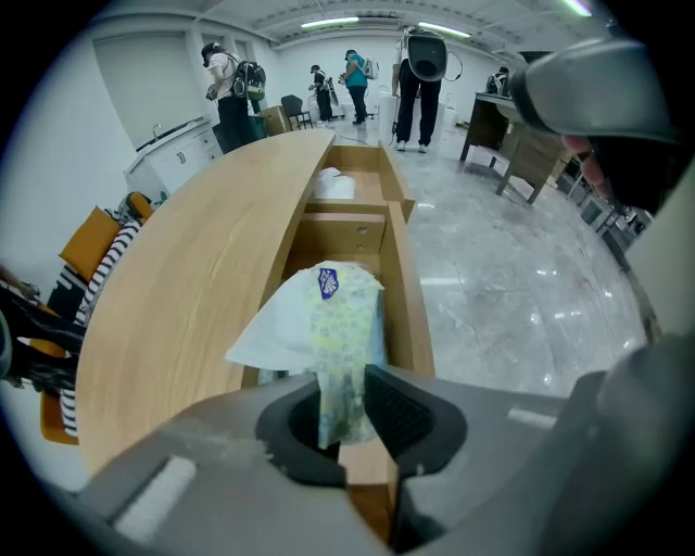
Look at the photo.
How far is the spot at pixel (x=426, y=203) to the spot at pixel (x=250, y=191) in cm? 96.1 centimeters
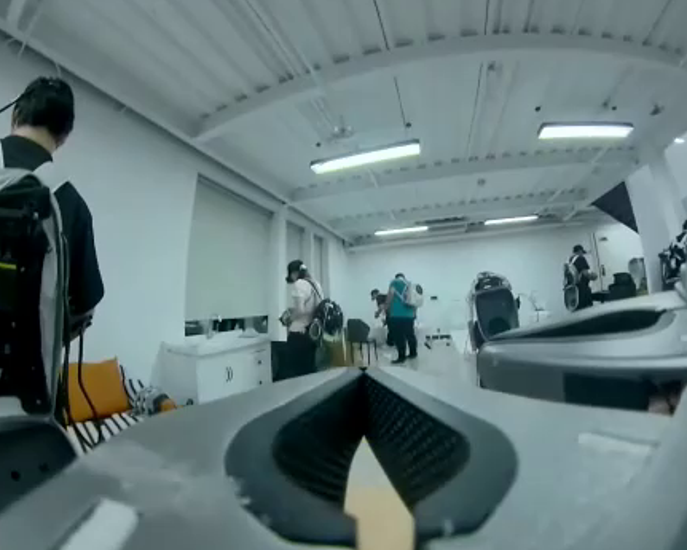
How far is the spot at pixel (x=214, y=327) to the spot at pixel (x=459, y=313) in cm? 429.8 centimeters
